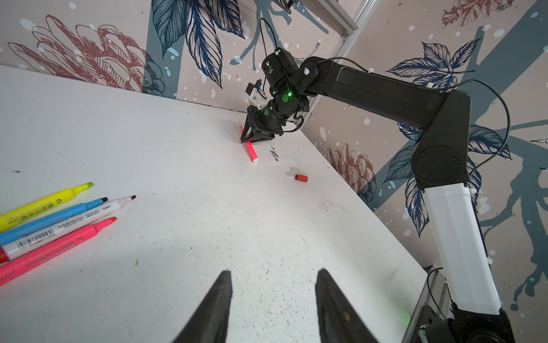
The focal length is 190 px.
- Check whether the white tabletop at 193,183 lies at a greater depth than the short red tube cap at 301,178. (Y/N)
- N
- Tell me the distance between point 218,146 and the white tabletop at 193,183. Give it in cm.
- roughly 14.9 cm
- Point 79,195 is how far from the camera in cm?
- roughly 26.6 cm
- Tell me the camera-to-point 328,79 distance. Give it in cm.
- roughly 36.3 cm
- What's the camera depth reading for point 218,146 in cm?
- roughly 50.1 cm
